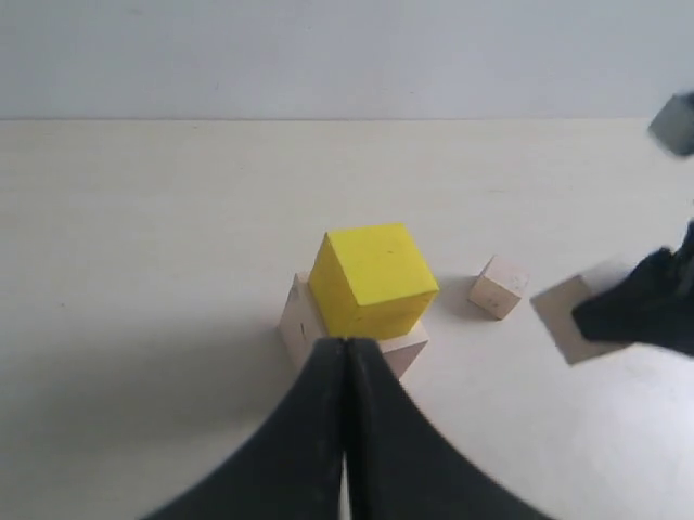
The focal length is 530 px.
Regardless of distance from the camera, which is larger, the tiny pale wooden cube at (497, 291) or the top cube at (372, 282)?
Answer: the top cube
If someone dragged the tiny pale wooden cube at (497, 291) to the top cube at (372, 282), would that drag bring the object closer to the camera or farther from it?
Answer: closer
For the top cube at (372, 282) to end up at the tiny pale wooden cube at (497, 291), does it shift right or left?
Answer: right
